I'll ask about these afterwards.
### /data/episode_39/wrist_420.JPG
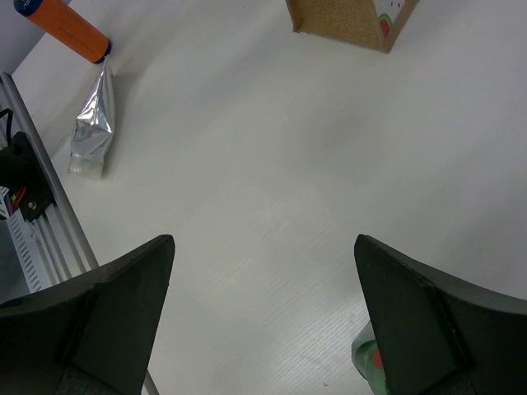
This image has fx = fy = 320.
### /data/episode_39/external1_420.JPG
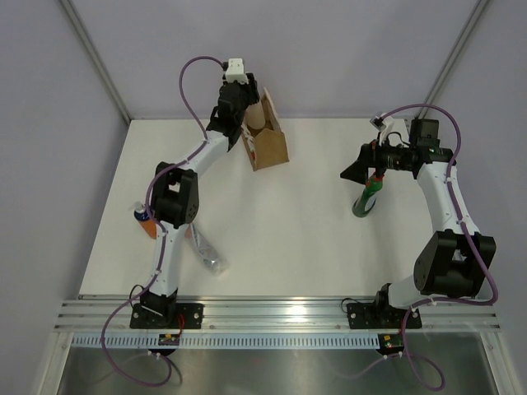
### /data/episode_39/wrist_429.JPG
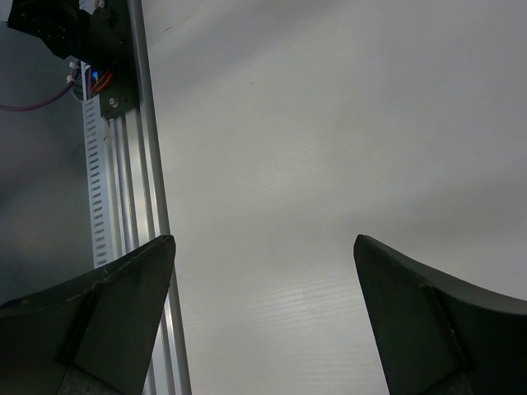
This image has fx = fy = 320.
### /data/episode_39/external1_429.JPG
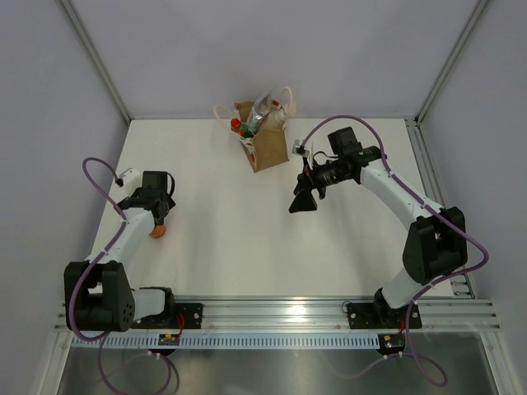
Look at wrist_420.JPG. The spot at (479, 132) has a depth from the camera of 12.6 inches.
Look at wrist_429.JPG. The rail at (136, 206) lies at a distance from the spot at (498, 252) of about 15.9 inches.
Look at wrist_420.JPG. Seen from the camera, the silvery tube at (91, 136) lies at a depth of 19.8 inches.
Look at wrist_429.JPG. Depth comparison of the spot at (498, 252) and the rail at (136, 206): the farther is the rail at (136, 206).
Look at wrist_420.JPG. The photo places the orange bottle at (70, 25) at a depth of 20.7 inches.
